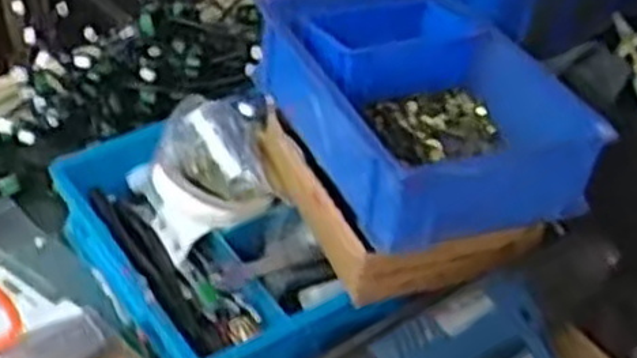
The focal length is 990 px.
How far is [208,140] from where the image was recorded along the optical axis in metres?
0.923

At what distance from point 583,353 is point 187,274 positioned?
0.348 meters

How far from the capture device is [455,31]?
0.945 meters

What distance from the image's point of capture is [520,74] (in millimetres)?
873

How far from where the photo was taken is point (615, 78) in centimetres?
112.3

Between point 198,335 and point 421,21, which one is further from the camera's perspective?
point 421,21

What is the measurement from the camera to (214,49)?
3.688 feet

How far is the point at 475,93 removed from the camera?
0.924 metres

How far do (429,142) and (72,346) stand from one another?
34.9cm

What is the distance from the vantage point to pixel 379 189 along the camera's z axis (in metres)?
0.745

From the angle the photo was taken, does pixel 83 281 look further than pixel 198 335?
Yes

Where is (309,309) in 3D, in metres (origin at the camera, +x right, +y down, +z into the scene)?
(-0.007, 0.110, 0.837)

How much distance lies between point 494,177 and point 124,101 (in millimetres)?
443

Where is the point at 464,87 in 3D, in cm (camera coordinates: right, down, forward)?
(13.7, -8.5, 93.0)

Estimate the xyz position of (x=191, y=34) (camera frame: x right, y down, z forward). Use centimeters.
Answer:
(-14.3, -16.2, 112.0)

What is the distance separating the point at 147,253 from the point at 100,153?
11.6cm

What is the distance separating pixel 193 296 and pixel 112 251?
0.269 feet

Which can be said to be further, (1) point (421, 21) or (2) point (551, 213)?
(1) point (421, 21)

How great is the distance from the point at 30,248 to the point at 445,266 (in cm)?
39.7

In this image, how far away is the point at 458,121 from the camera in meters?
0.912

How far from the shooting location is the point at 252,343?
82.9cm
